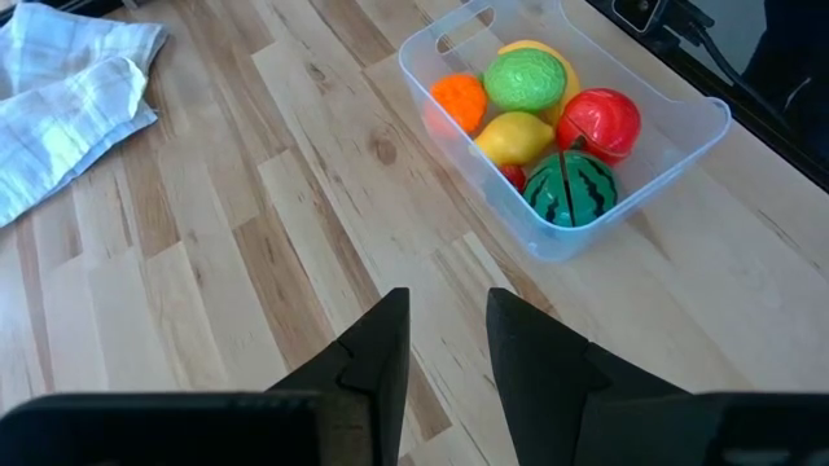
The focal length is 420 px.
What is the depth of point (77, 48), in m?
0.474
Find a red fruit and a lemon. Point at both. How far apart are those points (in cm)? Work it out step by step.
Red fruit: pixel (599, 123), depth ≈ 29.7 cm
Lemon: pixel (517, 135), depth ≈ 31.0 cm
Gap across the image ≈ 5.5 cm
Depth gap = 31.0 − 29.7 = 1.3 cm
Straight-line distance = √(gap across the image² + depth gap²) = √(5.5² + 1.3²) = 5.7 cm
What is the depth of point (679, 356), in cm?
27.5
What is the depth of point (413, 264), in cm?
32.6
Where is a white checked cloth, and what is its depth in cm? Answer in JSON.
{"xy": [65, 91], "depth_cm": 43.4}
